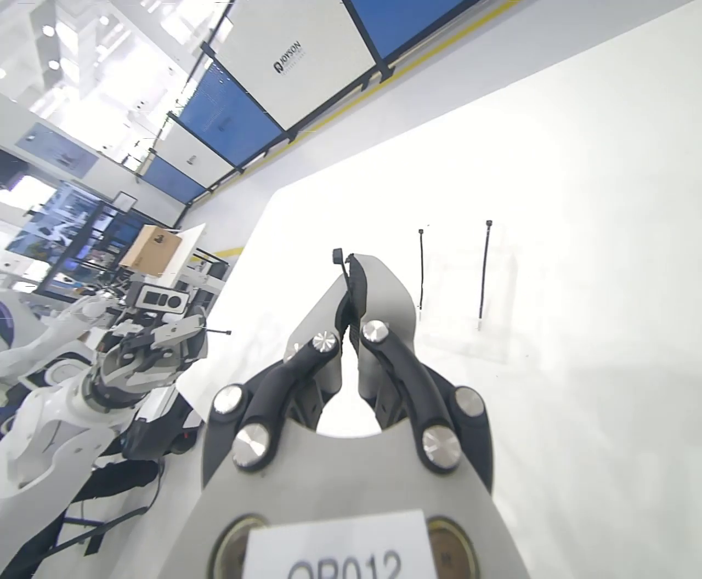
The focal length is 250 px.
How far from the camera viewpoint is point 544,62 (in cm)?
120.1

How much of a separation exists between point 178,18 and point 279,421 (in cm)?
495.3

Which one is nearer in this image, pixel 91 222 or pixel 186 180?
pixel 91 222

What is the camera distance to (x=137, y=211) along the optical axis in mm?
3674

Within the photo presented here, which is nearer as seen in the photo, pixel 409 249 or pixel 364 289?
pixel 364 289

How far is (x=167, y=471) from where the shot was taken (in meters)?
1.61

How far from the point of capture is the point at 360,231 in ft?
1.34

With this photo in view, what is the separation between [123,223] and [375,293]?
478.7 centimetres

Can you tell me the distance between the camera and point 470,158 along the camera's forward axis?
327 millimetres

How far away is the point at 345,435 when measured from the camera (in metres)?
0.26

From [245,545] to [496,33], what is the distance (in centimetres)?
223.6

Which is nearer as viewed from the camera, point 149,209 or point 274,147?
point 274,147

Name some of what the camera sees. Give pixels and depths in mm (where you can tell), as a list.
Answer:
- cardboard box (151,249): 1550 mm
- thin black zip tie (219,331)
- faint clear sheet (466,329)

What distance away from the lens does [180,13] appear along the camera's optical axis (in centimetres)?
300.7

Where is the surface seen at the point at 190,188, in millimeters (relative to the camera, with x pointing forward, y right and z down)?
(4043, -2915, -1387)

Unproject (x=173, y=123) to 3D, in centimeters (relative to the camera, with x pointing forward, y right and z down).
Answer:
(303.5, -239.5, -185.2)

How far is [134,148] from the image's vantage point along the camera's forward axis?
11.978ft

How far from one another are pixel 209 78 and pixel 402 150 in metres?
3.10
